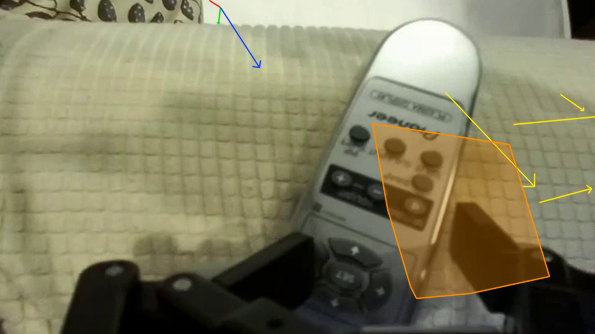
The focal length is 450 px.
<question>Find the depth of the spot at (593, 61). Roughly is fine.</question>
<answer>0.23 m</answer>
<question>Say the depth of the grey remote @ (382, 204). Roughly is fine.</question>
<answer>0.15 m</answer>
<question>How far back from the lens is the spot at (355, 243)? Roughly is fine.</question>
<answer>0.15 m</answer>
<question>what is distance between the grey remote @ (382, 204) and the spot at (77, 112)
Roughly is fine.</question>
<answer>0.11 m</answer>
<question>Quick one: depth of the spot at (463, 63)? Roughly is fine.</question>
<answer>0.17 m</answer>
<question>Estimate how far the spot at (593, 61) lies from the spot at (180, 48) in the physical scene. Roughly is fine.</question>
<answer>0.20 m</answer>
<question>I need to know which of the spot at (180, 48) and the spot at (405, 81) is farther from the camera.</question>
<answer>The spot at (180, 48)</answer>
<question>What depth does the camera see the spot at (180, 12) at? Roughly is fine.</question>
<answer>0.37 m</answer>
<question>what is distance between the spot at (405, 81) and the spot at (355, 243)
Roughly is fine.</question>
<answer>0.06 m</answer>
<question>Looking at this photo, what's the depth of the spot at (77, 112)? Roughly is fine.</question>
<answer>0.16 m</answer>
